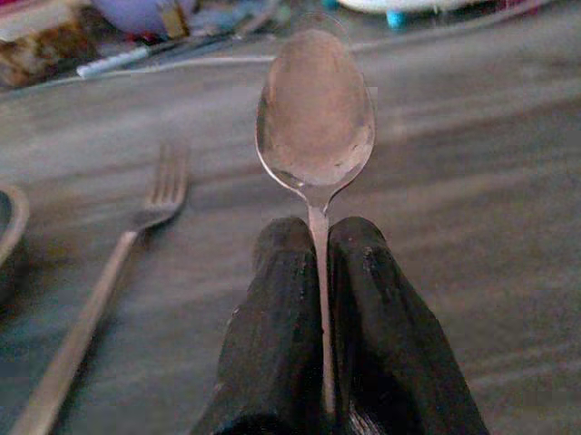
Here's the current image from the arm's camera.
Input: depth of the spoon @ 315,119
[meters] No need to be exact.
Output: 0.12m
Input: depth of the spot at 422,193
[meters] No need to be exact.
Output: 0.16m
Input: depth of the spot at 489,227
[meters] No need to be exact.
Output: 0.13m
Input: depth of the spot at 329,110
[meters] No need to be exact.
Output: 0.13m
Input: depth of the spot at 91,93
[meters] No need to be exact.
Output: 0.36m
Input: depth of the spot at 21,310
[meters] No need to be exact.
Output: 0.15m
